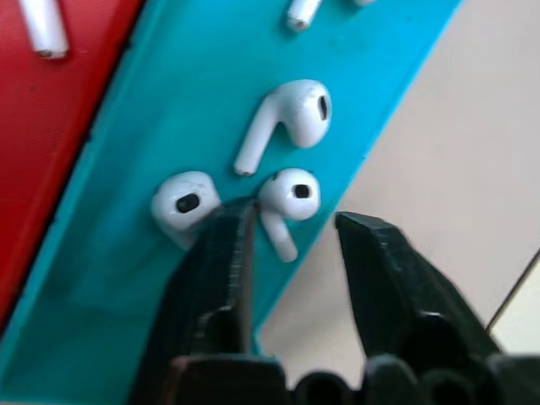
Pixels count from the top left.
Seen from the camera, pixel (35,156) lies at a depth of 83 mm.
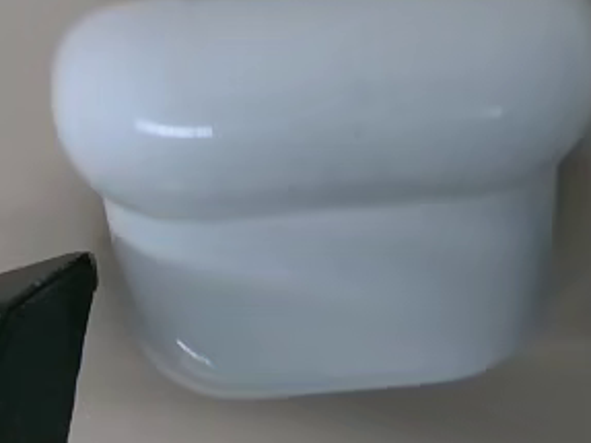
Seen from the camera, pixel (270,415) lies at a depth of 102 mm.
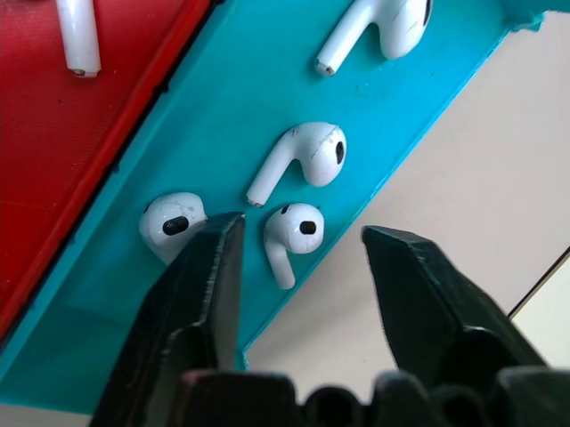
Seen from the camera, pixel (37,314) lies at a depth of 71 mm.
